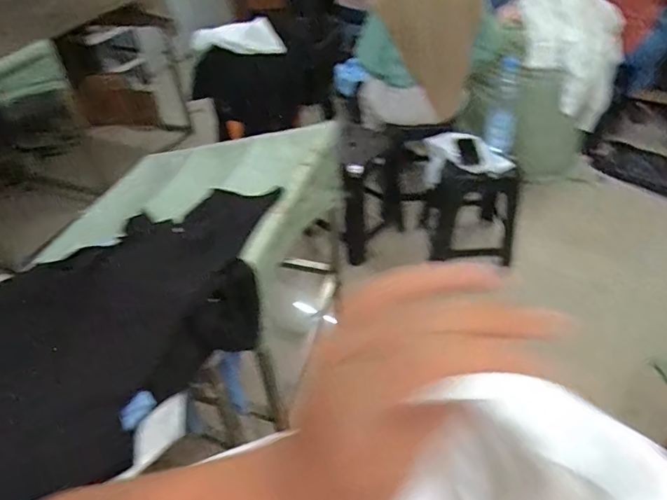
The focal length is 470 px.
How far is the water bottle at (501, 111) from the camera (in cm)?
168.1
